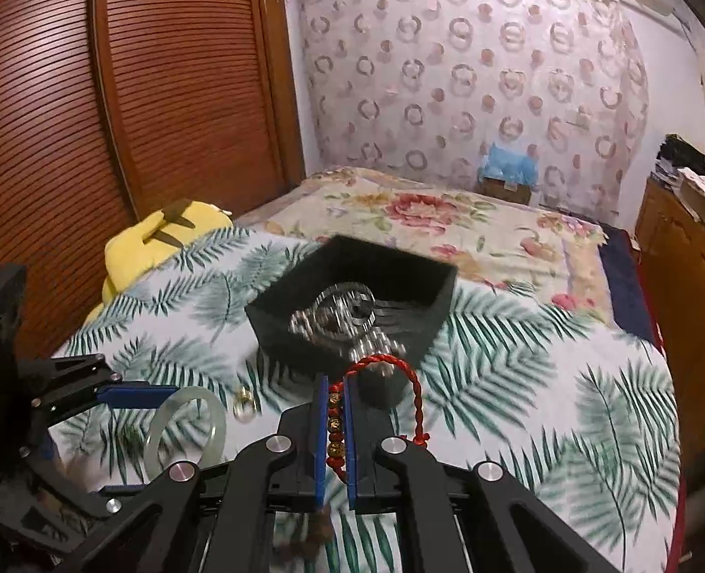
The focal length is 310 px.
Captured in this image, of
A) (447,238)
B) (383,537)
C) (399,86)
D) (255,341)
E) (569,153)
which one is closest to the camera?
(383,537)

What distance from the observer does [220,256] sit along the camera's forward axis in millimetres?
414

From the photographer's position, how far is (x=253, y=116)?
1.103m

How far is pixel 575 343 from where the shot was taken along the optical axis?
24.1cm

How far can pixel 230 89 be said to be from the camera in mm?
950

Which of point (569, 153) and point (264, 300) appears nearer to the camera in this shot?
point (264, 300)

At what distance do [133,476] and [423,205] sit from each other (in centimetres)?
120.3

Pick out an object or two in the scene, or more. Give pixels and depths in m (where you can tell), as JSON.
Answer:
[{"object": "red braided cord bracelet", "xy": [410, 386]}, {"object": "small gold ring", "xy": [244, 403]}, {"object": "floral cover", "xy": [437, 220], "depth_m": 1.078}, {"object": "yellow plush toy", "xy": [161, 235], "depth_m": 0.652}]

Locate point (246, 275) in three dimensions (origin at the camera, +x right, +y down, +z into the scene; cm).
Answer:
(-13.0, -1.5, 36.8)

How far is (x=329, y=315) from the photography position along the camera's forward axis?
277mm

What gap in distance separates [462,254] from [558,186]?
52.49 inches

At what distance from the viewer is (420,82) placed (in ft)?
5.371

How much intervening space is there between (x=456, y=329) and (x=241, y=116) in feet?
3.900

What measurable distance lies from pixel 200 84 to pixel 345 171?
788mm

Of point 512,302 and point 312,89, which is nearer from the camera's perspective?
point 512,302

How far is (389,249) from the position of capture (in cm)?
28.2

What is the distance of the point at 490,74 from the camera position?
1.419 meters

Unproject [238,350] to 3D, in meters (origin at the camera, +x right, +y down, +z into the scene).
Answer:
(-0.106, 0.059, 0.271)
